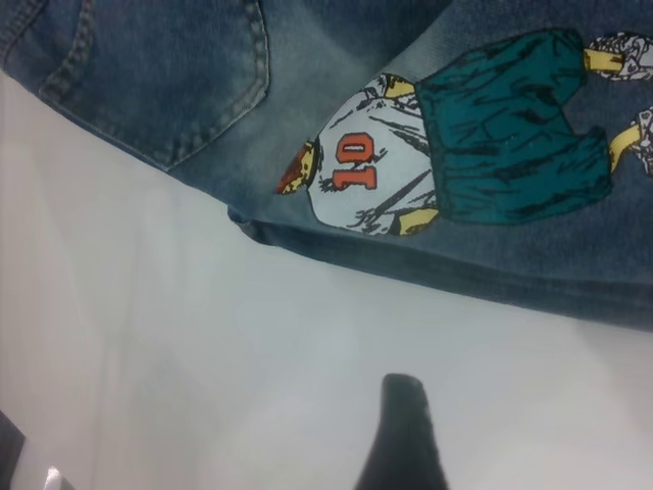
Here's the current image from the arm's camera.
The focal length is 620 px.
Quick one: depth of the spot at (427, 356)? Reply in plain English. Seen from the camera, the spot at (427, 356) lies at a depth of 286 millimeters.
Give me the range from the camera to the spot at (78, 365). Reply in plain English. The depth of the spot at (78, 365) is 423 millimeters.
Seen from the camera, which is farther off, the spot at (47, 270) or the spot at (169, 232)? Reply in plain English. Looking at the spot at (47, 270) and the spot at (169, 232), the one further back is the spot at (47, 270).
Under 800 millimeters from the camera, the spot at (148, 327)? yes
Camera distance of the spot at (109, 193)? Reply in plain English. The spot at (109, 193) lies at roughly 395 millimeters from the camera.
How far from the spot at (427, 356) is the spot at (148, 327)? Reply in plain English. The distance separating the spot at (148, 327) and the spot at (427, 356) is roughly 184 millimeters.
